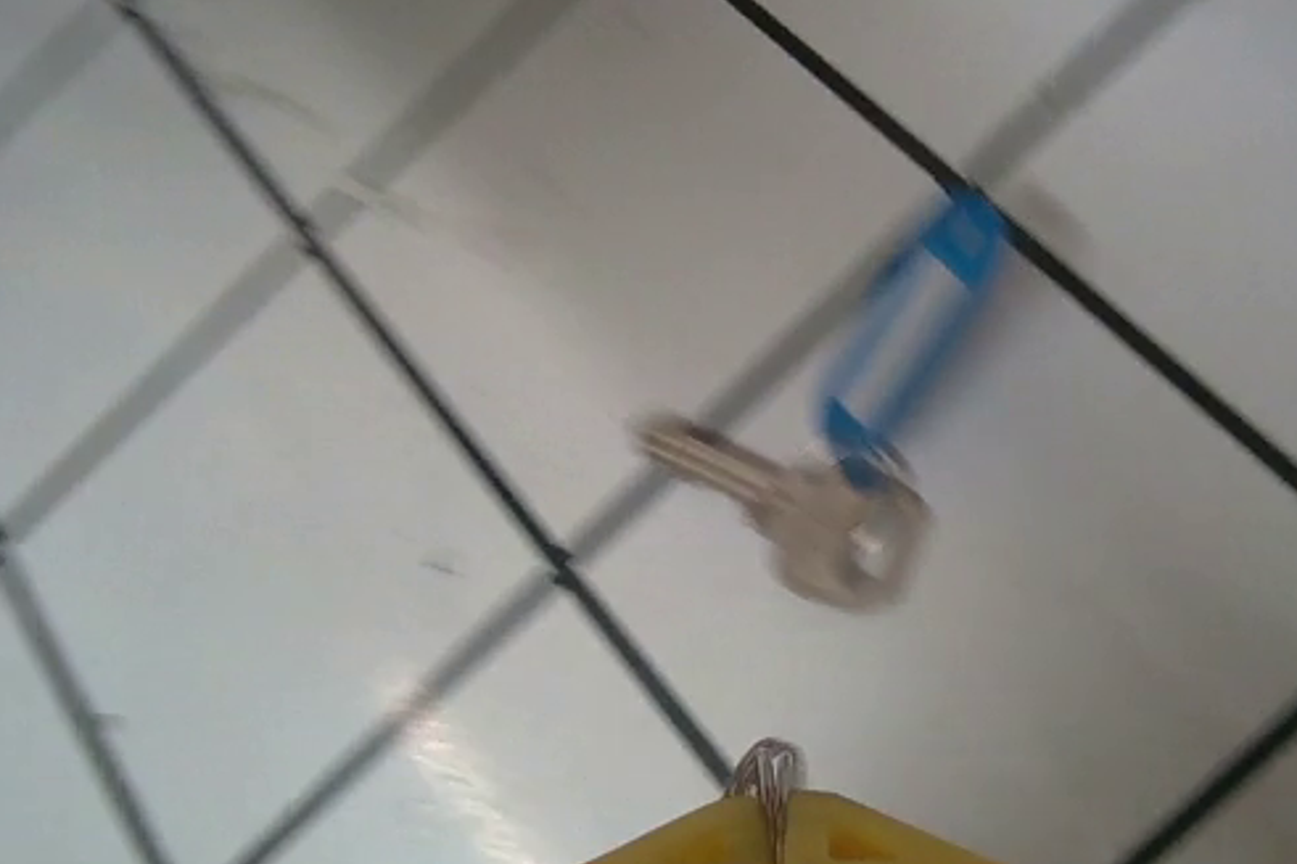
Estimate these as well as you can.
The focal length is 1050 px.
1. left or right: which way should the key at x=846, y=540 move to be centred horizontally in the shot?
Left
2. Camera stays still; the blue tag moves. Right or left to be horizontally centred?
Left
